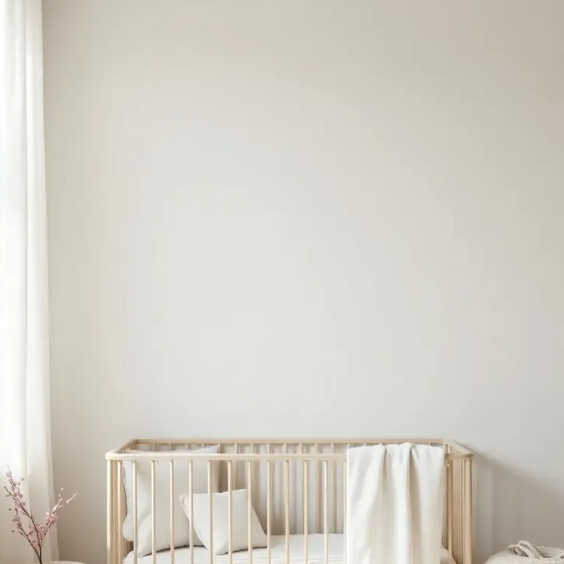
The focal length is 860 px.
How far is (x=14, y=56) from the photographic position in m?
3.11

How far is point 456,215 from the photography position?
3.43 metres

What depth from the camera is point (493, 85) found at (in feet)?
11.3

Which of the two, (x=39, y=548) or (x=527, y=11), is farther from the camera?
(x=527, y=11)

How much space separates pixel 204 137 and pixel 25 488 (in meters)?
1.49

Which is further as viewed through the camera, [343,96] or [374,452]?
[343,96]

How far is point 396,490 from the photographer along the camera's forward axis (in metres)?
2.84

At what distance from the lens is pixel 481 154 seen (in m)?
3.44

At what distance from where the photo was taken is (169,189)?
3.45 meters

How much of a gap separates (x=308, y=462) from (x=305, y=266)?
783 millimetres

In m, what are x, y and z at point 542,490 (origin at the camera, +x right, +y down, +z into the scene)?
(1.03, 0.83, 3.38)

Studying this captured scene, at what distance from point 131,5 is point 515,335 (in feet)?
6.57

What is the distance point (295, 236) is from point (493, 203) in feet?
2.60

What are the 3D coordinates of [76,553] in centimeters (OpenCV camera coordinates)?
(-81, 107, 337)

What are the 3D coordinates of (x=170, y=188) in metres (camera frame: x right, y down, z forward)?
(-0.44, -0.37, 3.45)

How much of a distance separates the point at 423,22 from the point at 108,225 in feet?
4.85

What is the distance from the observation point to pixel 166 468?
3.16 metres

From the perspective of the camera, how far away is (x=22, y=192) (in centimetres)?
311

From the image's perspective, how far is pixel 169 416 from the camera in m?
3.40

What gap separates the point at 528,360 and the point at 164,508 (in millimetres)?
1520
